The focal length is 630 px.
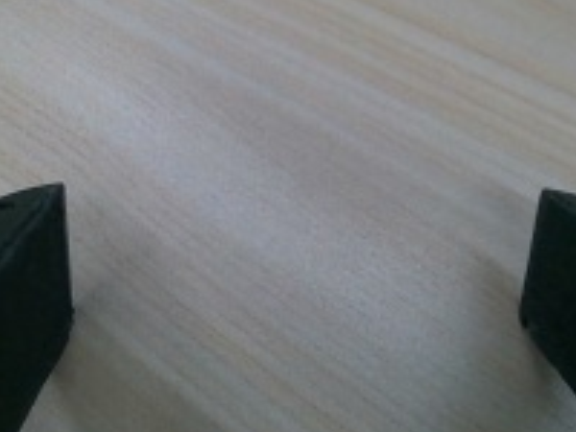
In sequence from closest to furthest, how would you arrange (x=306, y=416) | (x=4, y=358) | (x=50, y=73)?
(x=4, y=358) → (x=306, y=416) → (x=50, y=73)

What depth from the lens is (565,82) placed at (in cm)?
13.0

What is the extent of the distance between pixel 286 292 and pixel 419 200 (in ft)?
0.099

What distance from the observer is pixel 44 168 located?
0.113 metres

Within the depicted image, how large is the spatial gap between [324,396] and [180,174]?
46mm

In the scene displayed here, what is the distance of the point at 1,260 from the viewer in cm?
6.7

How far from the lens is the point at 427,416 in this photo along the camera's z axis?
0.101 m

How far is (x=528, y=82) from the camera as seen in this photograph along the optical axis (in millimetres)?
130

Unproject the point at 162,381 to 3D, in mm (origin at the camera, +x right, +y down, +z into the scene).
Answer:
(-20, 26, 99)

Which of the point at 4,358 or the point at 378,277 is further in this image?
the point at 378,277

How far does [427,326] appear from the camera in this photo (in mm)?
107

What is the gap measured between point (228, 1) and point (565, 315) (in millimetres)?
91

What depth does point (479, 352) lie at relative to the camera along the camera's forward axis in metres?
0.106

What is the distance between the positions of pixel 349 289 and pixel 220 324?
23 millimetres

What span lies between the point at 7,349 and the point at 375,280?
0.062 m

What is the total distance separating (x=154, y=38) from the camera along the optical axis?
127mm

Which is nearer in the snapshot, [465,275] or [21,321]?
[21,321]

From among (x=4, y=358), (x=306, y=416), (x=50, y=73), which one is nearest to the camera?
(x=4, y=358)

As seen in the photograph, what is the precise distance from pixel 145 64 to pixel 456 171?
65 mm

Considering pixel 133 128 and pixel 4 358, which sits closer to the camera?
pixel 4 358

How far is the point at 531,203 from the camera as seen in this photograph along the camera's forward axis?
0.119 metres

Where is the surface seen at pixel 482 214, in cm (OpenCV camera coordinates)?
(3.5, 0.0, 11.6)

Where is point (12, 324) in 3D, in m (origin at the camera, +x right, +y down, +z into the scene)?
(-0.031, 0.012, 0.070)
